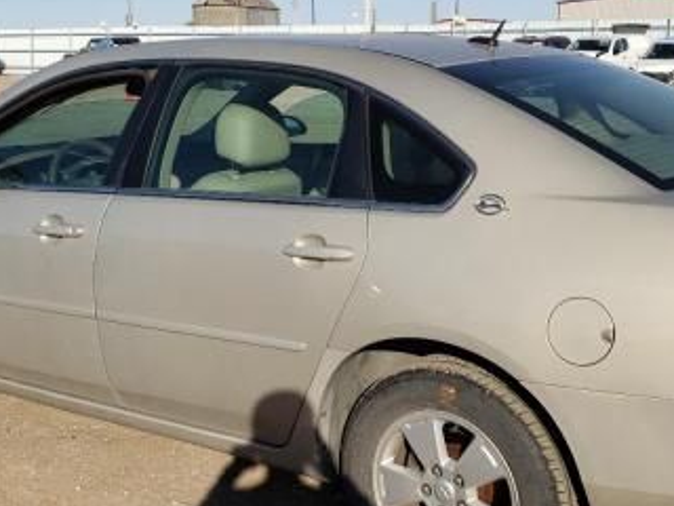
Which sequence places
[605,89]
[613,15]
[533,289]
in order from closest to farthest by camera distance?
[533,289], [605,89], [613,15]

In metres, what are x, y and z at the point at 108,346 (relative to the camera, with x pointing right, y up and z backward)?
(-0.75, -0.31, -3.52)

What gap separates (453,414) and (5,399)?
2.65 metres

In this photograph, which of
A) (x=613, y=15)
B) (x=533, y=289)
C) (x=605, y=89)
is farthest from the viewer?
(x=613, y=15)

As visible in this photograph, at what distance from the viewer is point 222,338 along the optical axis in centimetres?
321

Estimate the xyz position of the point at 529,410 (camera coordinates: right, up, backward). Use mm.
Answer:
(493, -401, -2684)

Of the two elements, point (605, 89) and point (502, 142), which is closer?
point (502, 142)

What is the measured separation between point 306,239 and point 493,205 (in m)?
0.57

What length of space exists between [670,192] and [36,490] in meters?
2.44

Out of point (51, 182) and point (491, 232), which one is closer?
point (491, 232)

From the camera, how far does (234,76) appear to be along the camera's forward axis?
3472 mm

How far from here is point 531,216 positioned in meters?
2.68

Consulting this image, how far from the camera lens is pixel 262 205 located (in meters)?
3.18

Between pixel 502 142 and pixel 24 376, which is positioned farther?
pixel 24 376

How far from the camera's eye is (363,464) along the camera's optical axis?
2.99 meters

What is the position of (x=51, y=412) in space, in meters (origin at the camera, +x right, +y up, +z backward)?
(-1.21, -0.68, -4.58)

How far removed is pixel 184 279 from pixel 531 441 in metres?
1.20

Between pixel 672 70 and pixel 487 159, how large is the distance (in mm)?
26430

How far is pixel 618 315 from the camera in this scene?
8.19ft

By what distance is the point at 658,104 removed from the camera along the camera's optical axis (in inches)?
134

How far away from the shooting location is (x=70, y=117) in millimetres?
3924

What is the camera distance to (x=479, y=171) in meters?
2.81

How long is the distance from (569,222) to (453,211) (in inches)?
12.8
